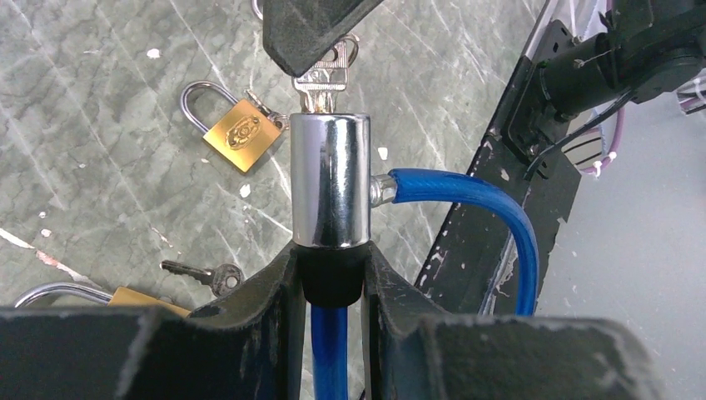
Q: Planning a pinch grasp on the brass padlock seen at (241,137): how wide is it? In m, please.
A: Best guess: 0.058 m.
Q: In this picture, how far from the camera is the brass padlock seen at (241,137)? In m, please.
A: The depth is 0.210 m.
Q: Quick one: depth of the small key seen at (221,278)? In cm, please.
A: Roughly 20.1 cm from the viewpoint.
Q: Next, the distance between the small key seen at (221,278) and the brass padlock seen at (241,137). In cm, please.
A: That's roughly 8.2 cm.
